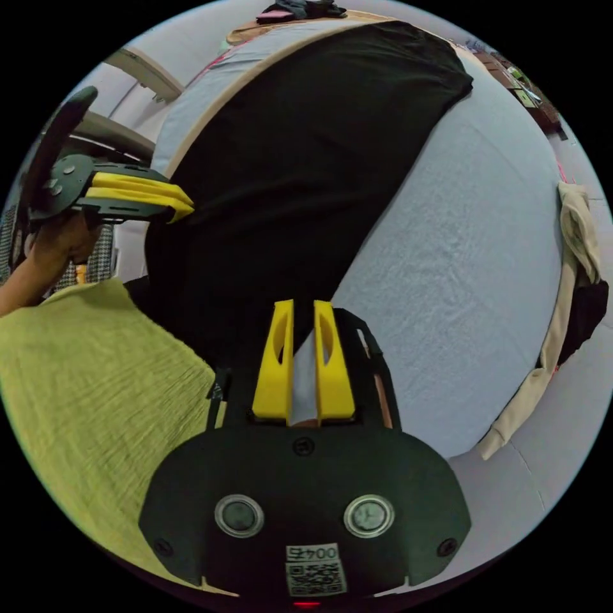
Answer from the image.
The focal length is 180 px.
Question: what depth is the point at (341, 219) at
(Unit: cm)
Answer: Around 28.0 cm.

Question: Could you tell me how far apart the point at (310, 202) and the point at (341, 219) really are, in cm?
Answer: Around 6.2 cm.

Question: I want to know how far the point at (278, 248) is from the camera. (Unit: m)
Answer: Around 0.296 m.

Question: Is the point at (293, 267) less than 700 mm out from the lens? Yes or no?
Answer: Yes.

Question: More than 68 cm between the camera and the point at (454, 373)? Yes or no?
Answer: No.

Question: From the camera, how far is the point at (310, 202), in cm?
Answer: Around 27.3 cm.

